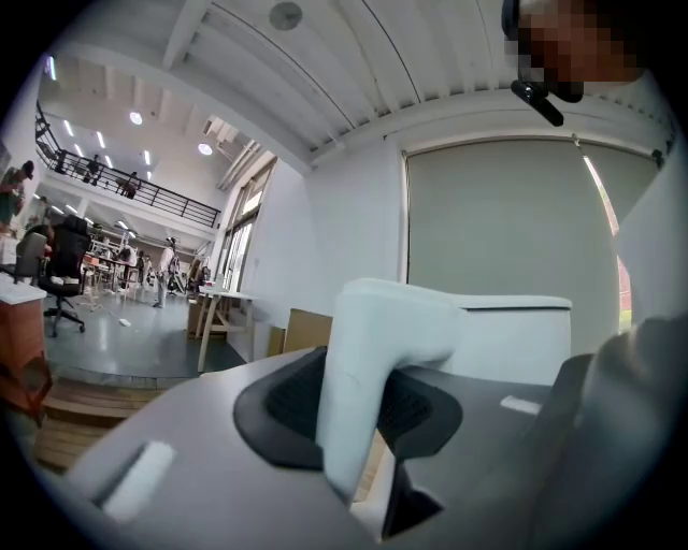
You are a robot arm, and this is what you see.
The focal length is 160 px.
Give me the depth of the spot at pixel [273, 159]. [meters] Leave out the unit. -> 4.05
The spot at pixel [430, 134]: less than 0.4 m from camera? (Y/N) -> N
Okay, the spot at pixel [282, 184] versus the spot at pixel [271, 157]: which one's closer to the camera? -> spot at pixel [282, 184]
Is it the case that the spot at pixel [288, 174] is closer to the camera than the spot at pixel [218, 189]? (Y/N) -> Y
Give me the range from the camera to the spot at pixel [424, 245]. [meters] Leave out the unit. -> 1.10
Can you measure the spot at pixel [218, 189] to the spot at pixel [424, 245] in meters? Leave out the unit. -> 7.10
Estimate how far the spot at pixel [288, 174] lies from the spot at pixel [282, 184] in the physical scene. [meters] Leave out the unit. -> 0.19
